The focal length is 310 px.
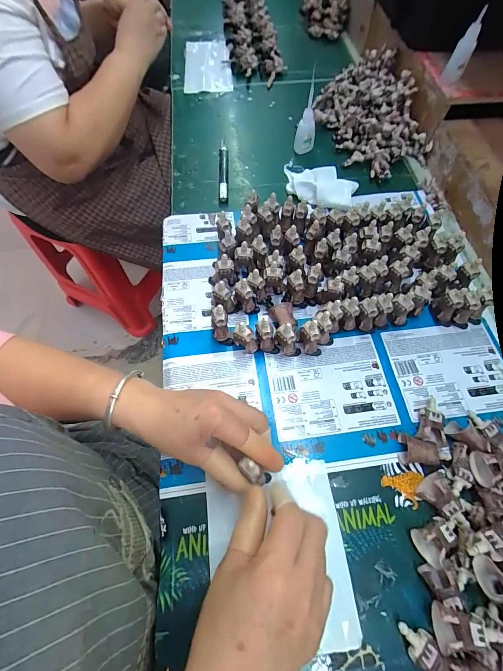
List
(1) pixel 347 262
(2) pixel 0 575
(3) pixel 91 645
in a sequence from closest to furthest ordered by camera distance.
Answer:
(2) pixel 0 575 < (3) pixel 91 645 < (1) pixel 347 262

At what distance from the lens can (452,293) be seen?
0.352 meters

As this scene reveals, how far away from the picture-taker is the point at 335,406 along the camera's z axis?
0.344 meters

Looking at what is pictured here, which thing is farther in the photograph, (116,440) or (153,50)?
(153,50)

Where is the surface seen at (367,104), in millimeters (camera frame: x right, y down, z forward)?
(196, -390, 503)

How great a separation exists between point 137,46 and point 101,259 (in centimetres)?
55.7

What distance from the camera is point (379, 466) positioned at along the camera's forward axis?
0.318m

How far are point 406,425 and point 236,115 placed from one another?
0.591 m

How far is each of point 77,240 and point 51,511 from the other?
2.279 ft

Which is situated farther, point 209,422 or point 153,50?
point 153,50

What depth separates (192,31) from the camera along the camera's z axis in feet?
2.353

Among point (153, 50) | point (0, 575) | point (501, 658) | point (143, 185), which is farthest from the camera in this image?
point (143, 185)

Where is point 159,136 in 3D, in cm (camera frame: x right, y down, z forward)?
(-21.2, -45.9, 69.2)

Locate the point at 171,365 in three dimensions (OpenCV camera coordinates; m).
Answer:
(-0.094, 0.035, 0.363)

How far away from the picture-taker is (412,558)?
28.8 centimetres

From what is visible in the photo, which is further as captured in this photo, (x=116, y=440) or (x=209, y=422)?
(x=116, y=440)

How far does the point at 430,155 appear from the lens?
495 millimetres

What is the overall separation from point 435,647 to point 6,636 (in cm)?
29.8

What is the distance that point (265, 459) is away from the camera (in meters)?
0.276

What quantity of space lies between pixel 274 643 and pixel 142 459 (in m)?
0.255

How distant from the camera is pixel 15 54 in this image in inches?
16.32

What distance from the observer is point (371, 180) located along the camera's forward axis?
490mm

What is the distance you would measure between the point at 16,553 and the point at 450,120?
2.243 feet
